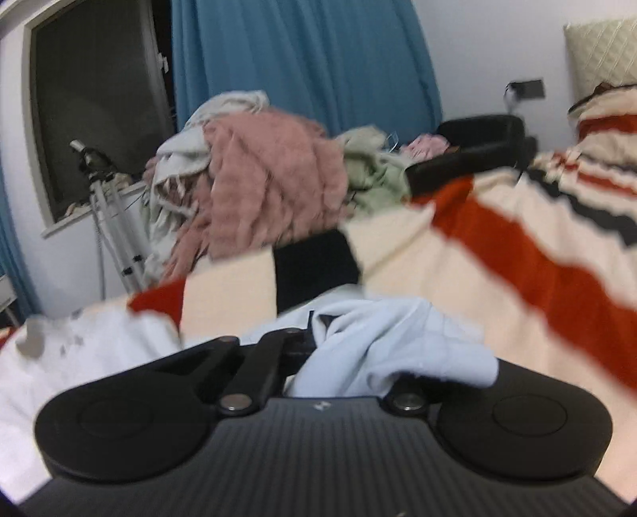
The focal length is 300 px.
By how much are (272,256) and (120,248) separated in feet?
3.569

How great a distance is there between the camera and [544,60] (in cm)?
74.2

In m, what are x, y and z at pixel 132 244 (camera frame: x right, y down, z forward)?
(-0.887, -0.012, 1.163)

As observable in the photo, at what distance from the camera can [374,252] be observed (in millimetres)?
295

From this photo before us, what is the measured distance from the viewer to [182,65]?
42.83 inches

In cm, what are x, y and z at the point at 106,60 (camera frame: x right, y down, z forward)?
(-125.7, -107.9, 108.5)

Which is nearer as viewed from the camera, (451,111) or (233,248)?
(233,248)

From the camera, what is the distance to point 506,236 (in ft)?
0.825

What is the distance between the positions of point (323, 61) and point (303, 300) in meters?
1.410

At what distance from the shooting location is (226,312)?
267 mm

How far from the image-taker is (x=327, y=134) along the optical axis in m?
1.394

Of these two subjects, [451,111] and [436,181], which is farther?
[451,111]

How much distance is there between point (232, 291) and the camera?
294 mm

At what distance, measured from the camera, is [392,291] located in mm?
240

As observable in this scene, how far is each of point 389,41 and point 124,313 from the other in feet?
5.661

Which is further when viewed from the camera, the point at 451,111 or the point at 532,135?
the point at 451,111

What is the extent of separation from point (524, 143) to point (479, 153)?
29.7cm

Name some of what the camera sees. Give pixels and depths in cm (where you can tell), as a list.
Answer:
- striped blanket (518, 259): 22.2 cm
- pillow (601, 52)
- bunched sleeve (378, 338)
